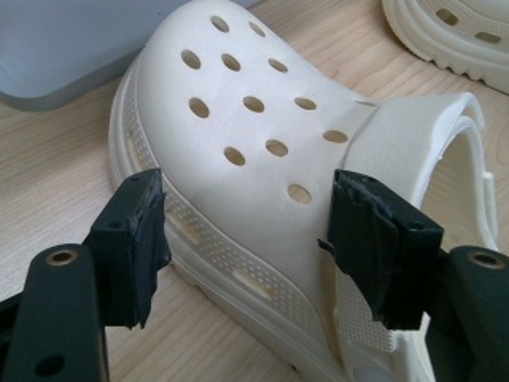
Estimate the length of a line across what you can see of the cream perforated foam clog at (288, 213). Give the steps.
Physical size ≈ 11.3 cm
Edge pixels: (245, 325), (338, 85)
Size in the image = √((338 - 245)² + (325 - 85)²) = 257 px
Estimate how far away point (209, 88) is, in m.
0.139
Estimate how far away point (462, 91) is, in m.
0.279
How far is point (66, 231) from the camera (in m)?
0.166
